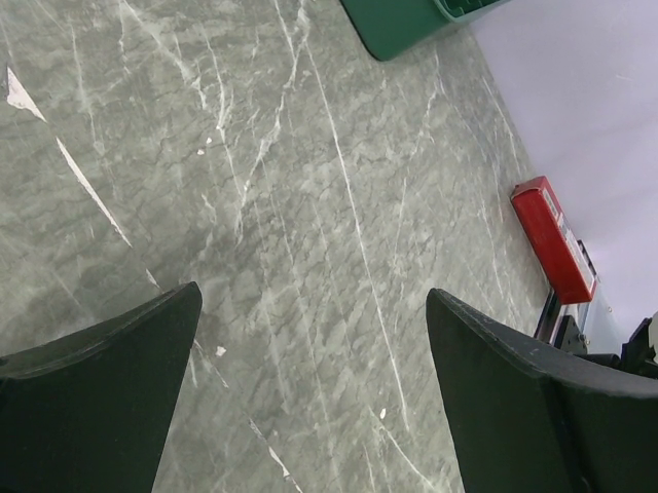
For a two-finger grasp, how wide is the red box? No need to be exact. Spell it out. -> Five centimetres
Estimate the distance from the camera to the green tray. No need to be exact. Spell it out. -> Thirty-seven centimetres
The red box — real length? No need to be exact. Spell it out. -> Nineteen centimetres
